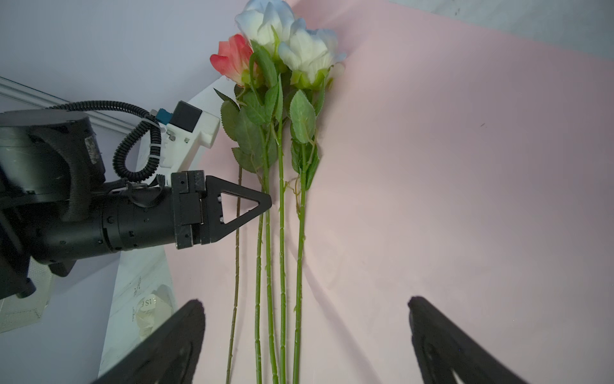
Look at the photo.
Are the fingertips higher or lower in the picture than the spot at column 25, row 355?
higher
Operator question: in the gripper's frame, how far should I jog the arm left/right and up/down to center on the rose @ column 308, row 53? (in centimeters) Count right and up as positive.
[0.9, 10.2]
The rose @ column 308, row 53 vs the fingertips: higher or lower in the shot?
higher
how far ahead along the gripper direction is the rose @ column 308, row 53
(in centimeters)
20.3
